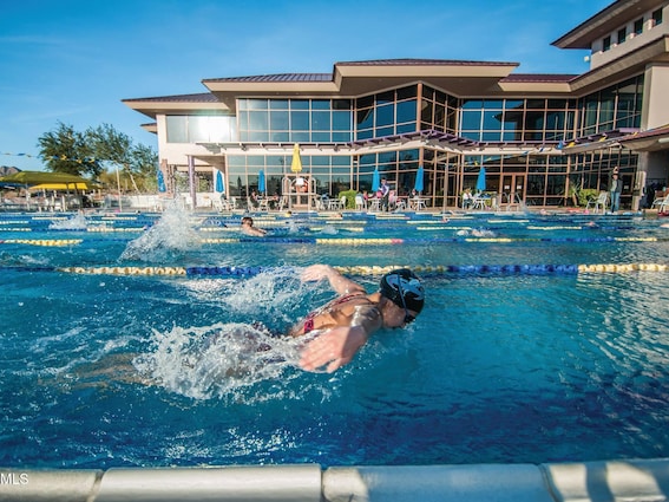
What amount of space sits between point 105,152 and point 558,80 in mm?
39957

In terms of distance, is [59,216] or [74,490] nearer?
[74,490]

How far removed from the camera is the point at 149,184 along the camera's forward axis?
4219 centimetres

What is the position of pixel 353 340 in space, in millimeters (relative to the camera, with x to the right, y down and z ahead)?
(100, 483, 2044)

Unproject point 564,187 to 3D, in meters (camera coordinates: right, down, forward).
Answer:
(13.28, -3.69, 22.36)

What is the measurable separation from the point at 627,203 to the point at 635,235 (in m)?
11.8

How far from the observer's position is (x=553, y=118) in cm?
2221

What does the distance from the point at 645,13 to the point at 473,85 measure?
27.4ft

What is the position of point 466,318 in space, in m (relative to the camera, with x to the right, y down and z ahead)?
(1.36, 0.69, 3.94)

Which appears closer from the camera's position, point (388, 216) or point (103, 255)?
point (103, 255)

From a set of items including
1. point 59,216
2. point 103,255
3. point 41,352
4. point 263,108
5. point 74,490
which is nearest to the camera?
point 74,490

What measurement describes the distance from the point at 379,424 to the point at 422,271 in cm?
373

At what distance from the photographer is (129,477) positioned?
1214 mm

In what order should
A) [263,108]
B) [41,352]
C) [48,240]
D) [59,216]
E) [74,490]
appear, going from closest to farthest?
[74,490] < [41,352] < [48,240] < [59,216] < [263,108]

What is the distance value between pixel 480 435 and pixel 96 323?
3452 millimetres

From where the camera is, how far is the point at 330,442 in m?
2.02

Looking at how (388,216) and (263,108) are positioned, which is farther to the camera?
(263,108)

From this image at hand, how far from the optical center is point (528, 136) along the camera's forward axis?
73.0ft

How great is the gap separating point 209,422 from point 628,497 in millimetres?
1888

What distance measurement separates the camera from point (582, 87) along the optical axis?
802 inches

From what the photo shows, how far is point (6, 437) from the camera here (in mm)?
1913

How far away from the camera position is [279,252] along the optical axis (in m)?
7.48

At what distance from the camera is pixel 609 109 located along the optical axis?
787 inches
